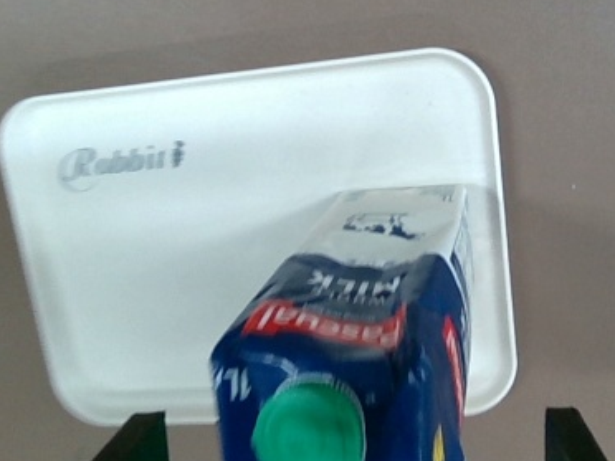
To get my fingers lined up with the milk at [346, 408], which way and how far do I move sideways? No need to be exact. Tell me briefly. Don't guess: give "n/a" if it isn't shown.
Approximately 4 millimetres left.
